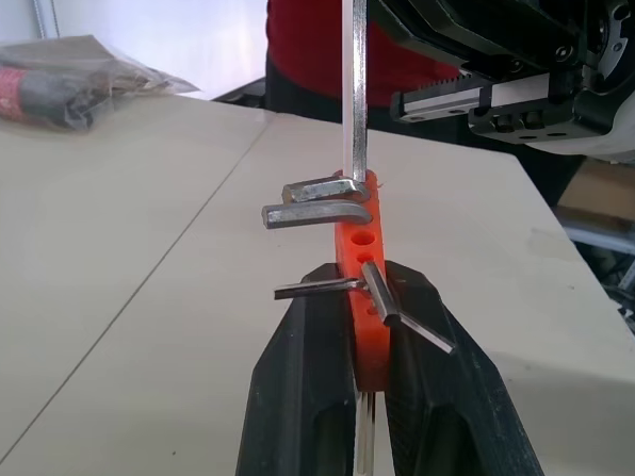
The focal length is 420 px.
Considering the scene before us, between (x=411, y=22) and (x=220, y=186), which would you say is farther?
(x=220, y=186)

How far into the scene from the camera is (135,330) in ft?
0.89

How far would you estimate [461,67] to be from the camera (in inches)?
4.99

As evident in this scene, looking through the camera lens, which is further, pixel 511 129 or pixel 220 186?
pixel 220 186

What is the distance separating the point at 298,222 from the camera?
2.97 inches

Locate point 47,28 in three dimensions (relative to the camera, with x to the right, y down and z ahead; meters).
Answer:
(-0.556, -0.433, 0.865)

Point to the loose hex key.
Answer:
(353,81)

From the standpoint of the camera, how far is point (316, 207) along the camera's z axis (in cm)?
7.5

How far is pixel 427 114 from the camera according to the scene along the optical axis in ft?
0.50

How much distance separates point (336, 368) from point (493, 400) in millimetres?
23

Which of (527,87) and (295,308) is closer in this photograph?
(295,308)

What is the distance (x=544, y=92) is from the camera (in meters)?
0.12

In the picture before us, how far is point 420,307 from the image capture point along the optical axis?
74 millimetres

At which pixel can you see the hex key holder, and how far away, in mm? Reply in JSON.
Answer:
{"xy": [363, 274], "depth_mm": 75}

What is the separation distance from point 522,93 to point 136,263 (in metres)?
0.29

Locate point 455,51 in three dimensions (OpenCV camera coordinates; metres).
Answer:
(0.038, -0.052, 0.116)

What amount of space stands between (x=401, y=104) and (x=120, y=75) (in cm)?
56.3

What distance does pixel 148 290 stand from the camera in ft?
1.00

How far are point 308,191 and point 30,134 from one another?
20.96 inches
